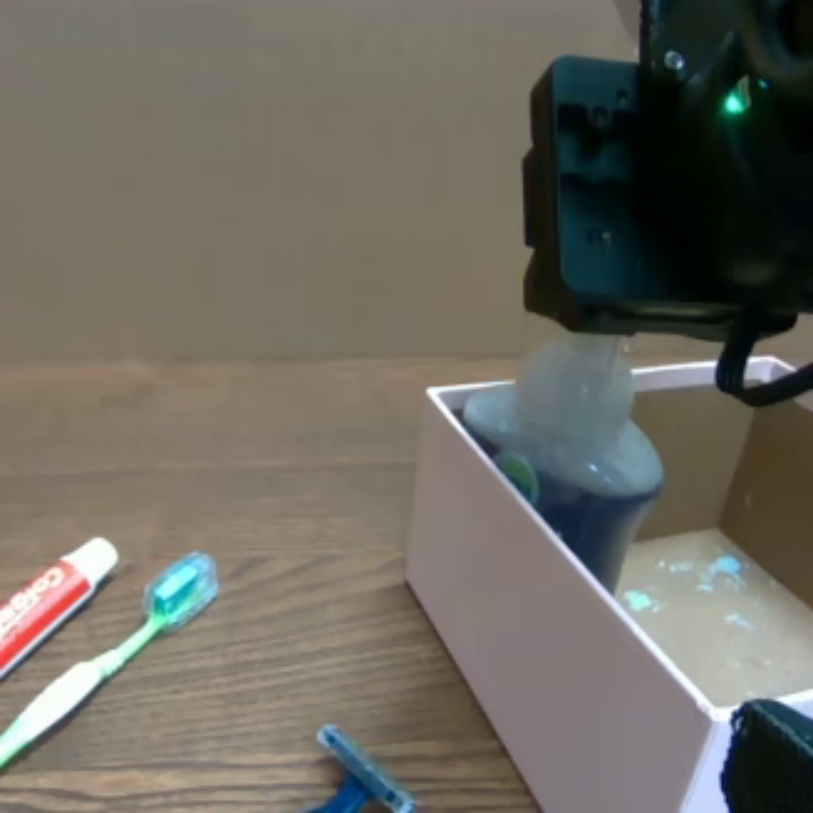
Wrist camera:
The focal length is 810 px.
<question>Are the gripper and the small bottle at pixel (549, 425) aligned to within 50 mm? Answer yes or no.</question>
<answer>no</answer>
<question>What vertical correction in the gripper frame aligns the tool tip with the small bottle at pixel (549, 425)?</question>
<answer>The gripper's vertical error to the small bottle at pixel (549, 425), expressed in its own frame, is 4.7 cm down.</answer>
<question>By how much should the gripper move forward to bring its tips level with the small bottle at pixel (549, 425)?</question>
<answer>Close to 18.8 cm.</answer>
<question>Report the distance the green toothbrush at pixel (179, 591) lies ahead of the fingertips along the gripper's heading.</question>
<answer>Looks like 21.6 cm.</answer>
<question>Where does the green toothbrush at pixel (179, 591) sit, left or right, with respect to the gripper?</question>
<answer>Pretty sure it's left.</answer>
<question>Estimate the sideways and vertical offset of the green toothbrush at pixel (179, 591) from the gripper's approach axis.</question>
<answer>Move 7.0 cm to the left and 14.0 cm down.</answer>
